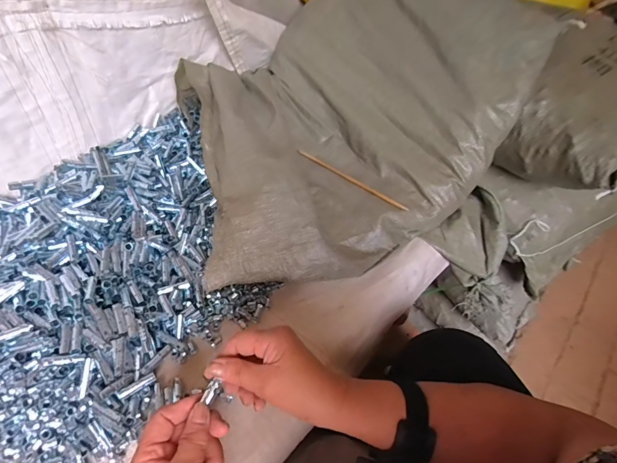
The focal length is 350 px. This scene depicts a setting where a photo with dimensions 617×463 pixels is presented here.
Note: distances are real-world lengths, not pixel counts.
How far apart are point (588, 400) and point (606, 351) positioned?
19.4cm

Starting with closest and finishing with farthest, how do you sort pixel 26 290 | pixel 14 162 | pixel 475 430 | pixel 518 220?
pixel 475 430 → pixel 26 290 → pixel 14 162 → pixel 518 220

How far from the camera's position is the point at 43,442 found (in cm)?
34.5

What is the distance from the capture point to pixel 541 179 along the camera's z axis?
0.655 m

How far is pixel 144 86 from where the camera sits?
59.8 centimetres

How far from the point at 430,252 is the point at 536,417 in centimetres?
31.0

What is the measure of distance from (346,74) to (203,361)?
0.551m

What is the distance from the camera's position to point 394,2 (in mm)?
653

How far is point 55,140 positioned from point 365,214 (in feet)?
1.633

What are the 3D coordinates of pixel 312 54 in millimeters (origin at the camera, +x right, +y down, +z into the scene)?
(6, -348, 694)

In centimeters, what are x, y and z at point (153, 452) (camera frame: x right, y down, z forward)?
(-13.1, 18.7, 29.2)

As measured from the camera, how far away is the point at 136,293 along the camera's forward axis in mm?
459

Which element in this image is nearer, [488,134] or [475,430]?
[475,430]

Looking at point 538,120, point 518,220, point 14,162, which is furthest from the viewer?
point 518,220

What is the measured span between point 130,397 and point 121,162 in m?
0.377

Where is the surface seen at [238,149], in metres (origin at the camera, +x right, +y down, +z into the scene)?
(-0.105, -0.122, 0.522)

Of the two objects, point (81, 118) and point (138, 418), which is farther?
point (81, 118)

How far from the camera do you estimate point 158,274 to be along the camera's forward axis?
48.8 centimetres

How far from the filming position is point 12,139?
48.0 cm

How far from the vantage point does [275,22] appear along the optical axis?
28.13 inches

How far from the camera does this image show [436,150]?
58.6cm

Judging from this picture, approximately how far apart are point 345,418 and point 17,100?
572mm

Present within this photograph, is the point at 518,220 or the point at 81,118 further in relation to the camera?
the point at 518,220
